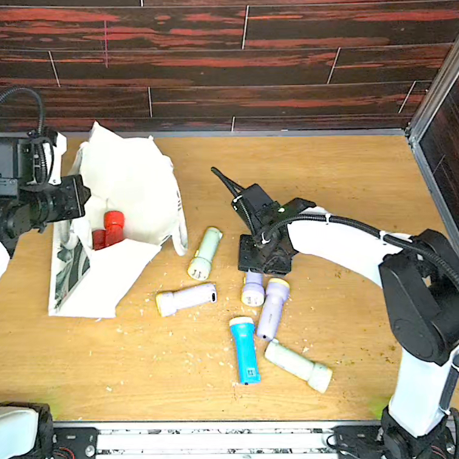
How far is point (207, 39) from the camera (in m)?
1.012
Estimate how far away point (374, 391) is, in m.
0.815
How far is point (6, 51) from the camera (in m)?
1.046
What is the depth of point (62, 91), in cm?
111.9
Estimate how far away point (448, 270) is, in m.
0.514
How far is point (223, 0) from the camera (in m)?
0.932
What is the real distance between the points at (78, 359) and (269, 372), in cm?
36.1
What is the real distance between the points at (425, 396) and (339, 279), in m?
0.384
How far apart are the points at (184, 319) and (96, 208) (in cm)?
31.2
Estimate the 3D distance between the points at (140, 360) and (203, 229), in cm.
31.0
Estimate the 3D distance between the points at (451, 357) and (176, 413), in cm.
47.3
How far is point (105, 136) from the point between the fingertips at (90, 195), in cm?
12.8
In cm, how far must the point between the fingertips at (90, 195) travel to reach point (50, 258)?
23.0
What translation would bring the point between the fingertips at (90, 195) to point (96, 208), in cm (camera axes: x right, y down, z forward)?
-3.4, 3.9, 23.8
